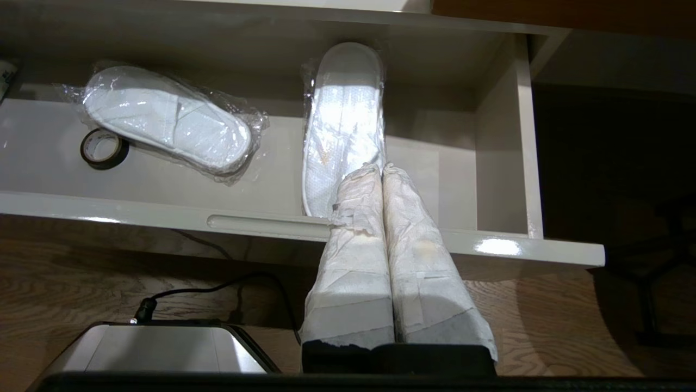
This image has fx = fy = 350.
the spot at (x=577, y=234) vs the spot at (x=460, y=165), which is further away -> The spot at (x=577, y=234).
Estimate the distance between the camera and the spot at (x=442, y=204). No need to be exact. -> 18 in.
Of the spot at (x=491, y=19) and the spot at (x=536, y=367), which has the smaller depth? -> The spot at (x=491, y=19).
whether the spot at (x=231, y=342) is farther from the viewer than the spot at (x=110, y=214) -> Yes.
